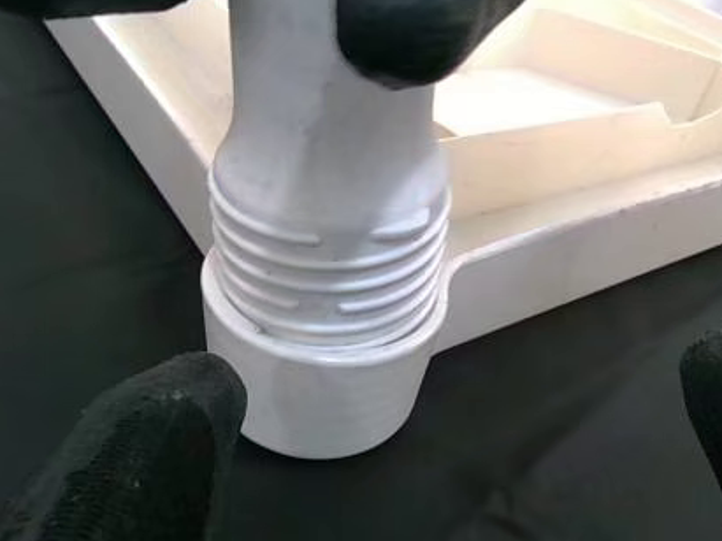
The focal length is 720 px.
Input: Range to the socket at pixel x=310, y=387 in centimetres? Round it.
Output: 17 centimetres
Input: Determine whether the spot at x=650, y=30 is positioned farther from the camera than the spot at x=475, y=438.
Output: yes
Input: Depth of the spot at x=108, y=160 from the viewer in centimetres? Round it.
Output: 30 centimetres
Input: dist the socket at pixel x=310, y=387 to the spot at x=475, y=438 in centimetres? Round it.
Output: 7 centimetres
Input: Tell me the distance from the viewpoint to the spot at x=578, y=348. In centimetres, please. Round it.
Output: 25 centimetres
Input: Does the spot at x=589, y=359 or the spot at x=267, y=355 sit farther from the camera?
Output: the spot at x=589, y=359
